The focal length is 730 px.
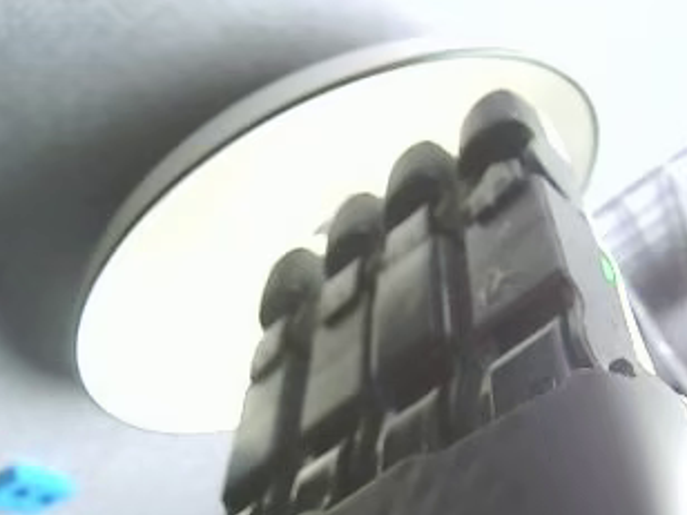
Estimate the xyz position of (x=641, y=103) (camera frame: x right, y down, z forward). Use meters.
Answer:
(0.121, -0.061, 0.325)

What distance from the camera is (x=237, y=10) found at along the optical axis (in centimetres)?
19.2

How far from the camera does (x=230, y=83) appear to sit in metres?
0.208

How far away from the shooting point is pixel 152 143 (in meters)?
0.209

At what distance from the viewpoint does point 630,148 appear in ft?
1.153

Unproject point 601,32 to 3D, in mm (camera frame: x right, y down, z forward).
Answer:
(87, -75, 273)

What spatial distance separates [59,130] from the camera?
19.0cm

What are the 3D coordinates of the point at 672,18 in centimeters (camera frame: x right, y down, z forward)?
(11.7, -8.3, 28.9)

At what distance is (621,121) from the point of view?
32.8 centimetres

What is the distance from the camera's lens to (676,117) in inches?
13.83

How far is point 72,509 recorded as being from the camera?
0.378 metres

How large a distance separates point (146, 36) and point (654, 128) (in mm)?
247

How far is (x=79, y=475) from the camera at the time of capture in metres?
0.350
